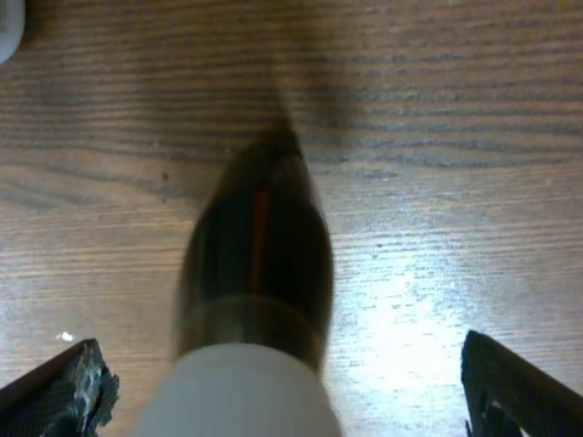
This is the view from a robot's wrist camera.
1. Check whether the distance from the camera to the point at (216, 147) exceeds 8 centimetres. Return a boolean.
True
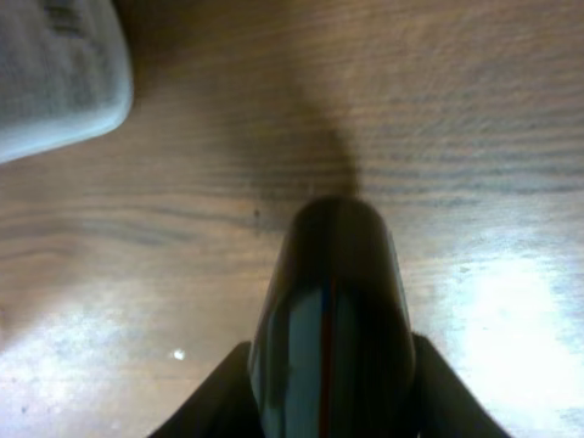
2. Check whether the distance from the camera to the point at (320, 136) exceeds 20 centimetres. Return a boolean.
False
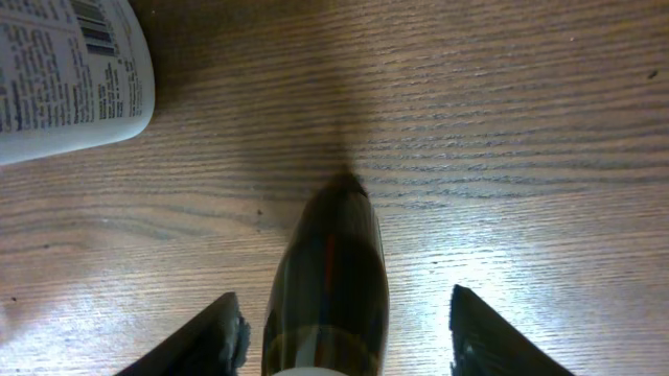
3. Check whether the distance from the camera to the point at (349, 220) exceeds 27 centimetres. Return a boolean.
False
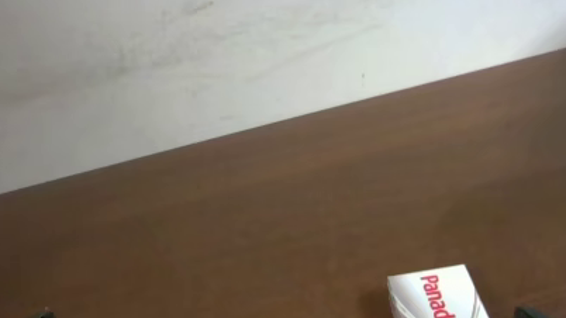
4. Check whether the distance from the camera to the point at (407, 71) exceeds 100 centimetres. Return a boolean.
False
